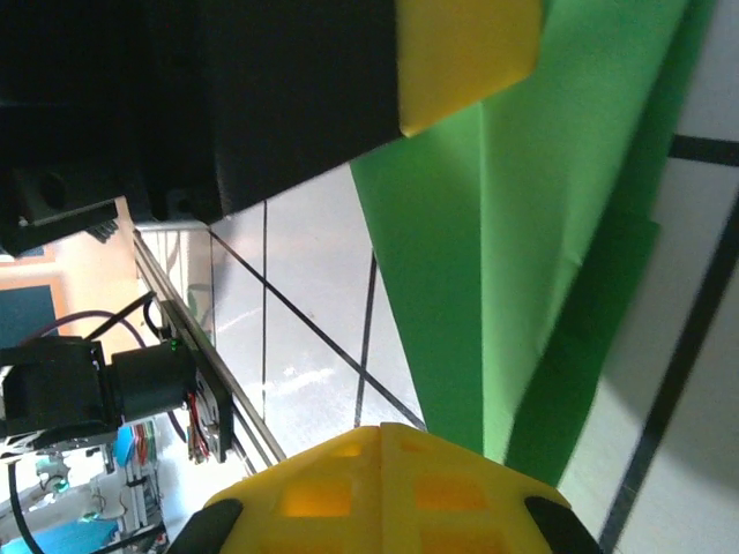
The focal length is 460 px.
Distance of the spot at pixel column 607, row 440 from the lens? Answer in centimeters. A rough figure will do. 10 cm
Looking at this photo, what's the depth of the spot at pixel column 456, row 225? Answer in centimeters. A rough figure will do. 13 cm
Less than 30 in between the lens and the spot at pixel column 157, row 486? no
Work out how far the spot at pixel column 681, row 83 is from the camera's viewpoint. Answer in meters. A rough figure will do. 0.08 m
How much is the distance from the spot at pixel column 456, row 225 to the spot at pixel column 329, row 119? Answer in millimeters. 64 mm
